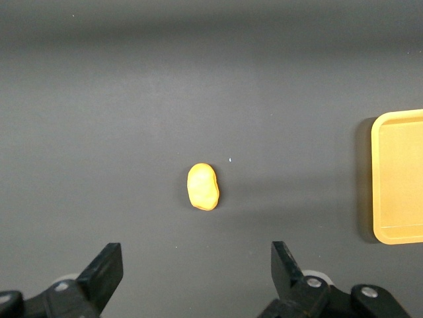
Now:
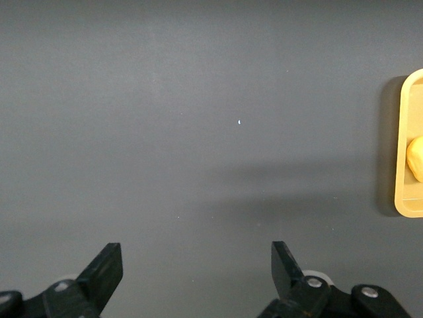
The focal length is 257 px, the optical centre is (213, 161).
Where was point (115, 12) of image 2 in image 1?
[119, 67]
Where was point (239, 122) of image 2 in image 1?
[230, 160]
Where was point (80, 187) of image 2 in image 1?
[86, 220]
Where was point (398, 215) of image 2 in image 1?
[377, 242]
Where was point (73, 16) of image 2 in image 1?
[83, 70]
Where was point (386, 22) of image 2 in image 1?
[355, 73]
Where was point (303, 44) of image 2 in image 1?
[284, 92]
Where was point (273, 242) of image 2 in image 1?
on the gripper
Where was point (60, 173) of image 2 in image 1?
[67, 208]
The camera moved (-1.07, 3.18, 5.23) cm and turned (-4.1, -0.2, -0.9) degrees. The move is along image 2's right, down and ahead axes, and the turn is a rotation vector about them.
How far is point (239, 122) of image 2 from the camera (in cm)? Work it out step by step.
Match in image 1: (230, 160)
Lens distortion: small
Without the rotation = (230, 160) rotated by (4.1, 0.2, 0.9) degrees = (231, 142)
Disparity in y = 142 − 122 = 20 px
Pixels from centre = 142 − 161 = -19 px
Depth = (focal length × move down − pixels from centre × move ahead) / disparity = (257 × 3.18 − (-19) × 5.23) / 20 = (817.26 − (-99.37)) / 20 = 916.63 / 20 = 45.8 cm
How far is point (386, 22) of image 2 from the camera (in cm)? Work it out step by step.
Match in image 1: (355, 73)
Lens distortion: small
Without the rotation = (355, 73) rotated by (4.1, 0.2, 0.9) degrees = (362, 54)
Disparity in y = 54 − 22 = 32 px
Pixels from centre = 54 − 161 = -107 px
Depth = (focal length × move down − pixels from centre × move ahead) / disparity = (257 × 3.18 − (-107) × 5.23) / 32 = (817.26 − (-559.61)) / 32 = 1376.87 / 32 = 43.0 cm
